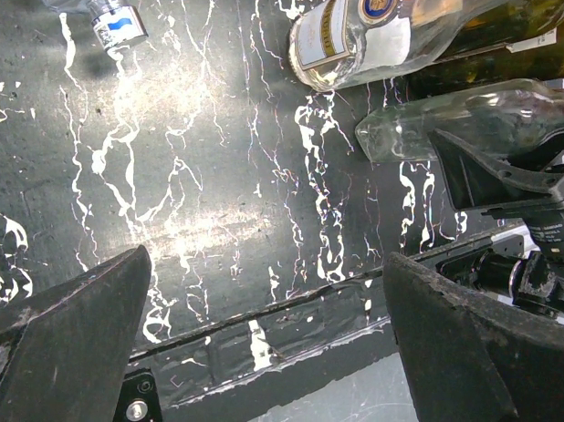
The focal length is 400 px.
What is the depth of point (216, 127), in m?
0.397
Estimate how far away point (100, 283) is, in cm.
10.7
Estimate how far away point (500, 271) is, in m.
0.565
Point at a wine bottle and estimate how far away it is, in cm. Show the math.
Position in the image: (506, 116)
Endpoints: (493, 84), (508, 157)
Span in the image = √((508 - 493)² + (157 - 84)²) = 75 px
Physical span ≈ 6.3 cm
Distance from the camera = focal length × physical span / span in the image = 400 × 6.3 / 75 = 33.6 cm
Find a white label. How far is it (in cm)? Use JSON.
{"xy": [546, 39], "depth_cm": 35.6}
